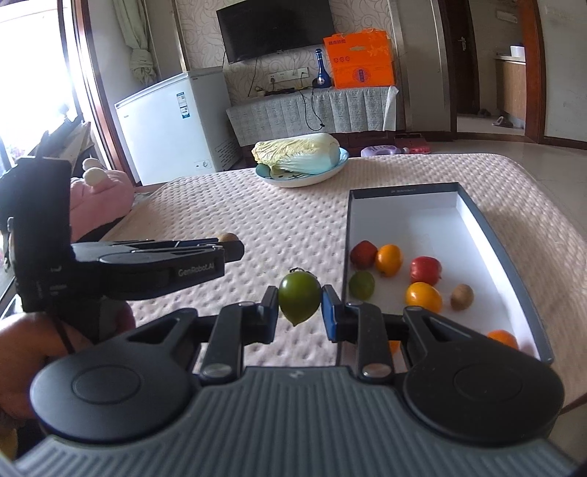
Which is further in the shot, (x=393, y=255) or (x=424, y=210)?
(x=424, y=210)

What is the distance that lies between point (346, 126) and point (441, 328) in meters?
1.839

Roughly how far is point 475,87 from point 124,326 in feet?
12.346

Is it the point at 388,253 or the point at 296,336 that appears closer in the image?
the point at 296,336

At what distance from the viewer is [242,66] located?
6.617 ft

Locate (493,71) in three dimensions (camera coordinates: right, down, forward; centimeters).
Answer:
(243.5, -191.5, 230.4)

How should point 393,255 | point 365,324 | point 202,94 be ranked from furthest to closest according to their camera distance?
1. point 202,94
2. point 393,255
3. point 365,324

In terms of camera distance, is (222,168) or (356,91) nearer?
(356,91)

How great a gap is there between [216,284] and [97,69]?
2501mm

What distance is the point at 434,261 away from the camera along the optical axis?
0.823 ft

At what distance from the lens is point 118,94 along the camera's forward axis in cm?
187.5

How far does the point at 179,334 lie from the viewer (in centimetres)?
6.9

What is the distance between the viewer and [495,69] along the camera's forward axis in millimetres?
2286

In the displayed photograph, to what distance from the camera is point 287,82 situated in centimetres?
203.6

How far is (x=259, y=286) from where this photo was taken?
32.4 centimetres

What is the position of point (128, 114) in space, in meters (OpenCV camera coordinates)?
(-1.370, -0.901, 1.763)

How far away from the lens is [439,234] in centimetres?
32.8

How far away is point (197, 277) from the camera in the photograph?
0.495ft

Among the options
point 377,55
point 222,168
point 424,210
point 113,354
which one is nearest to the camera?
point 113,354

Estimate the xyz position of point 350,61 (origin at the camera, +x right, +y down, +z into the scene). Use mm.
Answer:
(336, -1049, 1493)

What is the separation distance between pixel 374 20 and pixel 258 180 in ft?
6.204

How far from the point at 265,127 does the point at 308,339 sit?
1862mm

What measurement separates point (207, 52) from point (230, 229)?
228.4 cm
